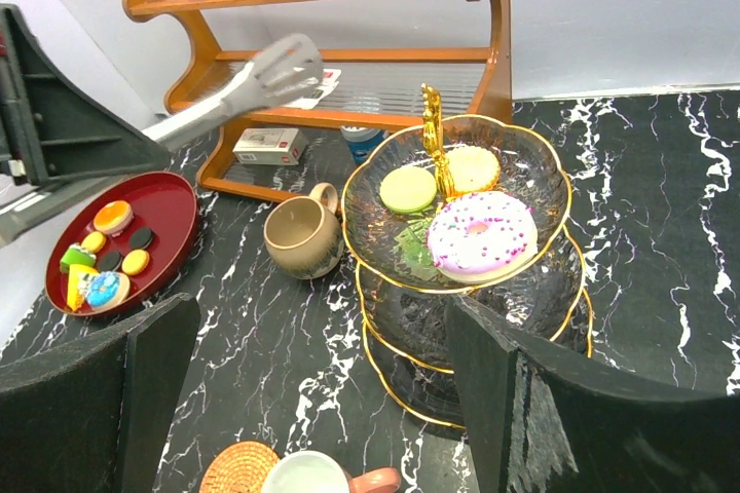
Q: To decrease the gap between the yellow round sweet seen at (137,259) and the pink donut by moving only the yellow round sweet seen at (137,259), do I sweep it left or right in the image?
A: right
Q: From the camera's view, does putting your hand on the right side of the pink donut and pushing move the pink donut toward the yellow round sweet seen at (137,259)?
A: yes
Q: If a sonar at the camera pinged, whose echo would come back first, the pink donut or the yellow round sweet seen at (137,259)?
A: the pink donut
